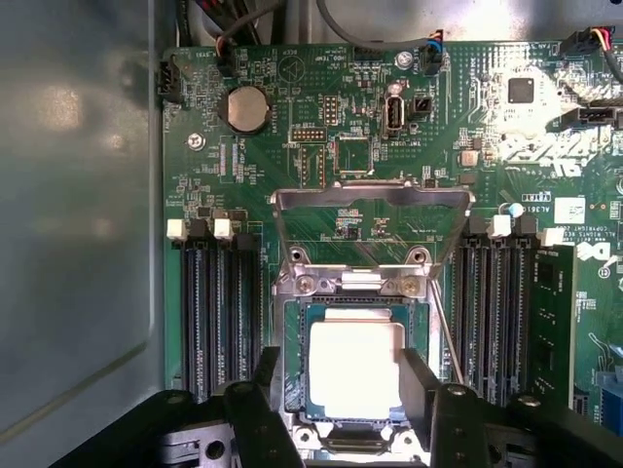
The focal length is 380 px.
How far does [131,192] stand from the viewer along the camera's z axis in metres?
0.160

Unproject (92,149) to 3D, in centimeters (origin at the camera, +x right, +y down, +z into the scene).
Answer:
(-7.6, -3.1, 13.2)

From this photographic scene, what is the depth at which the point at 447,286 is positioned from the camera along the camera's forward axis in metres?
0.174

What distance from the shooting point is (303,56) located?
175 millimetres

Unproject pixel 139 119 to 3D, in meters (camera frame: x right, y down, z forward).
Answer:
(-0.074, -0.052, 0.165)

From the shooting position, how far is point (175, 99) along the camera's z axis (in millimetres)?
176

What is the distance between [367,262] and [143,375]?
0.112 metres

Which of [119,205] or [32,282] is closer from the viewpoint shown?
[32,282]

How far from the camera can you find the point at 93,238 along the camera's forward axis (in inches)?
5.26

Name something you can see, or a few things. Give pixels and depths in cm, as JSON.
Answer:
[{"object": "motherboard socket", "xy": [293, 292], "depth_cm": 17.4}, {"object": "cpu", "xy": [351, 375], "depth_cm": 17.1}]

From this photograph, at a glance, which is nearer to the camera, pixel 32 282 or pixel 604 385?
pixel 32 282

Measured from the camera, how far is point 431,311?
0.173 metres

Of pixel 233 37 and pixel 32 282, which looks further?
pixel 233 37

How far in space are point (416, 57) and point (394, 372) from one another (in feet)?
0.466

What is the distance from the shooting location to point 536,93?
17.0cm

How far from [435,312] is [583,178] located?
3.51 inches

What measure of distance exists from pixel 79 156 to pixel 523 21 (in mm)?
202

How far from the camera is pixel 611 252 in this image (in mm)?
170
